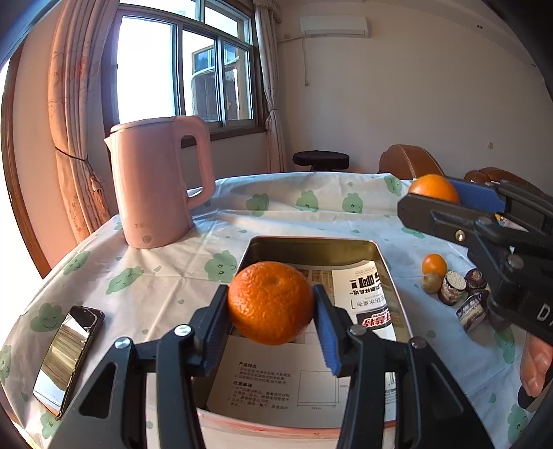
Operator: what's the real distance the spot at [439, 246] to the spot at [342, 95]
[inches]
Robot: distance from the spot at [439, 246] to the spot at [342, 95] is roughly 93.6 inches
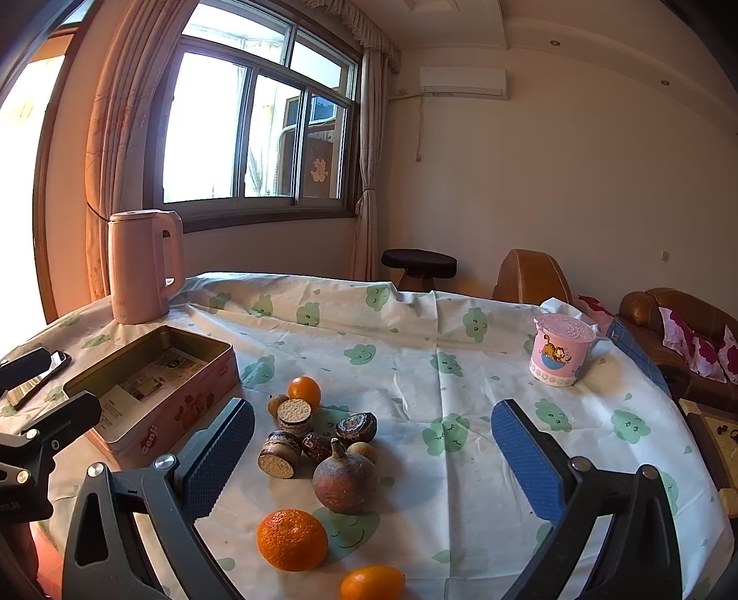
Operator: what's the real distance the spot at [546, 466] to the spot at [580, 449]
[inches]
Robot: distance from the spot at [546, 466] to the spot at [580, 449] is roughly 10.4 inches
